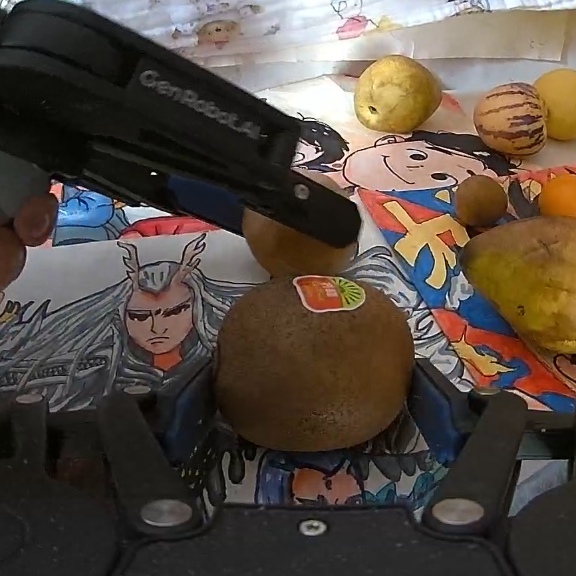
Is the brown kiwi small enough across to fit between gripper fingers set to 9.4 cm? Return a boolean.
True
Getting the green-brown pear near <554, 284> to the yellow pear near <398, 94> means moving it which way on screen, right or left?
Left.
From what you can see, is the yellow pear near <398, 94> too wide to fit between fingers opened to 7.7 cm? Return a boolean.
False
